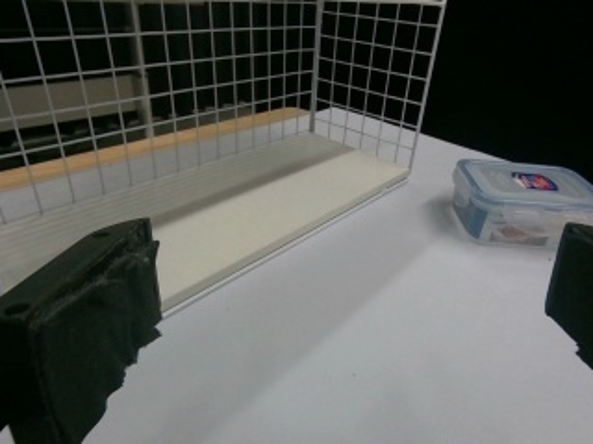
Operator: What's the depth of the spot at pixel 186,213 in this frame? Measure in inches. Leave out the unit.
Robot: 13.8
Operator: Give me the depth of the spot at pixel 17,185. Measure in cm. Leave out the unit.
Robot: 38.8
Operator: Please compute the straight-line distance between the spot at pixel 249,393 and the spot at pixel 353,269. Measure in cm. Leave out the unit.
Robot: 13.4
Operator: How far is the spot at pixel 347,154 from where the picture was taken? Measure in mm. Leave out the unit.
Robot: 487
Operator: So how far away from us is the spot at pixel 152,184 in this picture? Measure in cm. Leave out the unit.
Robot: 39.1
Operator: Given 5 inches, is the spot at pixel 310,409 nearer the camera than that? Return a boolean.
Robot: False
